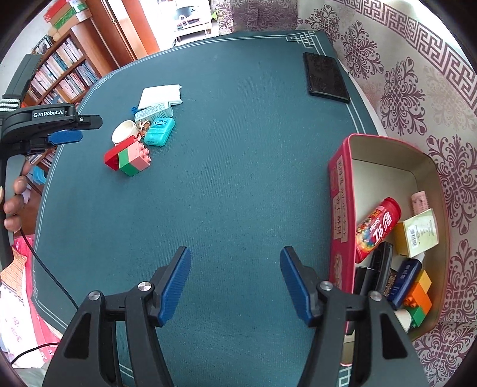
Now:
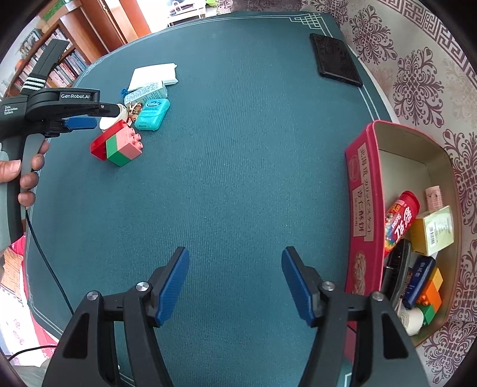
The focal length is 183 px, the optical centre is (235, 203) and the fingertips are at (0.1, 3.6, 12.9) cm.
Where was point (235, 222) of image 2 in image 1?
[227, 226]
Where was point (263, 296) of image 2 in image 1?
[250, 292]
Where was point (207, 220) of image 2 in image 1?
[204, 224]
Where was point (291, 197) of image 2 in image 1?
[276, 205]
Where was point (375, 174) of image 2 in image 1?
[348, 182]
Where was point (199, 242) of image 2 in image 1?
[196, 243]
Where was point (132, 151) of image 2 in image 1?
[141, 164]
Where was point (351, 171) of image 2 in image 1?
[332, 181]
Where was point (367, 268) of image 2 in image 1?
[343, 267]
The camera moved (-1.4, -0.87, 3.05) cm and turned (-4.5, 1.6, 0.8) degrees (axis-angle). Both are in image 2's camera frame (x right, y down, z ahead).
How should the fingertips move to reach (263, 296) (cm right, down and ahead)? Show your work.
Match in image 1: (250, 292)
Lens distortion: too large to triangulate
Depth ≈ 16.0 cm
Right of the camera ≈ 2.7 cm
Down from the camera ≈ 9.1 cm
Offset = (right, down, depth) - fingertips = (2.7, 9.1, 16.0) - (0.1, 3.6, 12.9) = (2.6, 5.5, 3.1) cm
Is that point where the fingertips would close? no
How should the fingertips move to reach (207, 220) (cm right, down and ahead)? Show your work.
Match in image 1: (204, 224)
Lens distortion: small
Without the rotation = (204, 224) rotated by (4.5, -1.6, -0.8) degrees = (199, 210)
Parallax in y = 210 - 220 = -10 px
Pixels from centre = 210 - 203 = 7 px
Depth = (focal length · move down - pixels from centre · move ahead) / parallax = (183 · (-0.87) - 7 · 3.05) / (-10) = (-159.21 - 21.35) / (-10) = -180.56 / (-10) = 18.1 cm
Right of the camera = (x - centre x) · depth / focal length = (207 - 235) · 18.1 / 183 = -2.8 cm
Down from the camera = (y - centre y) · depth / focal length = (220 - 203) · 18.1 / 183 = 1.7 cm
Offset = (right, down, depth) - fingertips = (-2.8, 1.7, 18.1) - (0.1, 3.6, 12.9) = (-2.9, -1.9, 5.2) cm
Is that point where the fingertips would close? no
